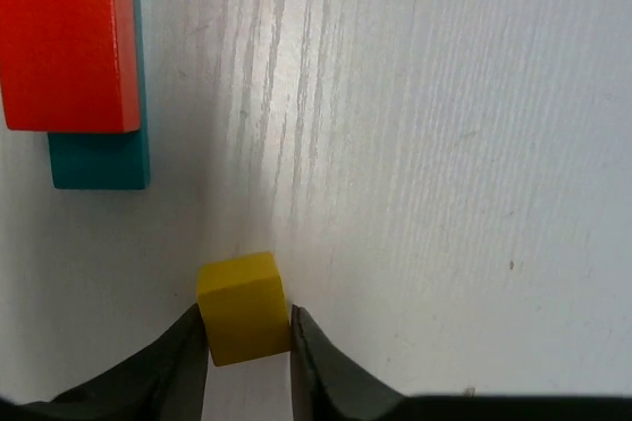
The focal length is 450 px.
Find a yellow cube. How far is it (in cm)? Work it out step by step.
Pixel: (243, 306)
Edge pixels: (232, 259), (255, 358)
Size in pixels = √((255 - 232)² + (358 - 259)²) = 102 px
Physical size ≈ 3.2 cm
Depth = focal length · physical size / size in pixels = 450 · 3.2 / 102 = 14.1 cm
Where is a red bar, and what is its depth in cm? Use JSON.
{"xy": [66, 57], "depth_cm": 9.0}
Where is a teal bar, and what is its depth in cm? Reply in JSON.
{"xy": [100, 165], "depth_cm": 12.2}
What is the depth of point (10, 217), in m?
0.13
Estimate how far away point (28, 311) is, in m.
0.14
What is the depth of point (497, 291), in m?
0.17
